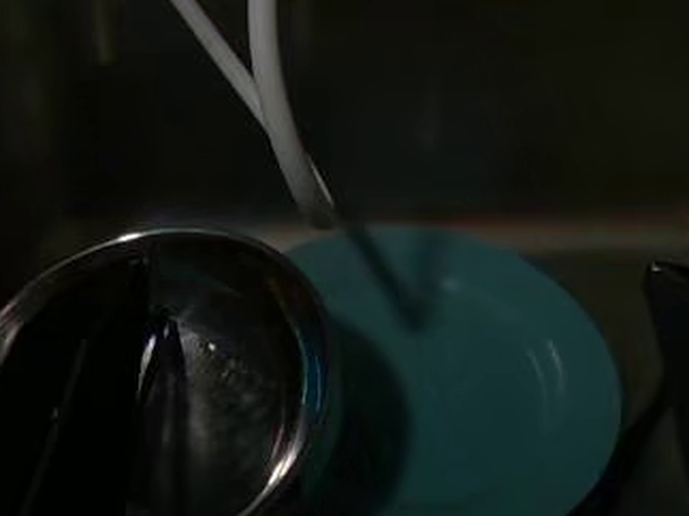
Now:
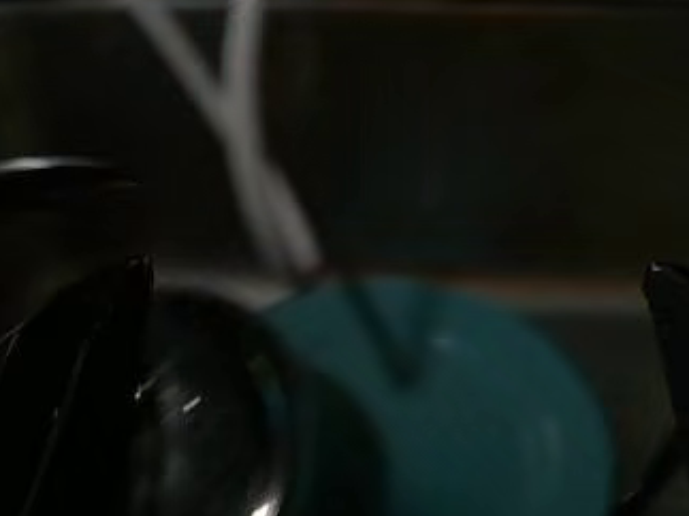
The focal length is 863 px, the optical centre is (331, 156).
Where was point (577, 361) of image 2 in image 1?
[578, 296]
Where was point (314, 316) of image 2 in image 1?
[321, 263]
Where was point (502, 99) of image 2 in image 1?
[501, 42]
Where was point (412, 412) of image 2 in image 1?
[422, 350]
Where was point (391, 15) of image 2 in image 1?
out of view
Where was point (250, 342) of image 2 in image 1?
[268, 282]
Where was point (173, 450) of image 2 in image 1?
[197, 390]
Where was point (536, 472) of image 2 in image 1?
[545, 400]
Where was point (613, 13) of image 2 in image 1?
out of view
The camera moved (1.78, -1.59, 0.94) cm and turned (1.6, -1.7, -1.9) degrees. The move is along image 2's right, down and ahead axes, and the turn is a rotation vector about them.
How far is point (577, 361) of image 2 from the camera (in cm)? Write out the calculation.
Same point in image 1: (578, 296)
Lens distortion: small
Corrected for the turn = (578, 296) rotated by (-1.6, 1.7, 1.9) degrees = (602, 331)
Disparity in y = 331 - 361 = -30 px
Pixels from centre = 331 - 156 = 175 px
Depth = (focal length * move down - pixels from centre * move ahead) / disparity = (863 * (-1.59) - 175 * 0.94) / (-30) = (-1372.17 - 164.5) / (-30) = -1536.67 / (-30) = 51.2 cm
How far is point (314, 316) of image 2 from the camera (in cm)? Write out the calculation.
Same point in image 1: (321, 263)
Lens distortion: small
Corrected for the turn = (321, 263) rotated by (-1.6, 1.7, 1.9) degrees = (343, 288)
Disparity in x = 343 - 314 = 29 px
Pixels from centre = 343 - 331 = 12 px
Depth = (focal length * move right - pixels from centre * move ahead) / disparity = (863 * 1.78 - 12 * 0.94) / 29 = (1536.14 - 11.28) / 29 = 1524.86 / 29 = 52.6 cm
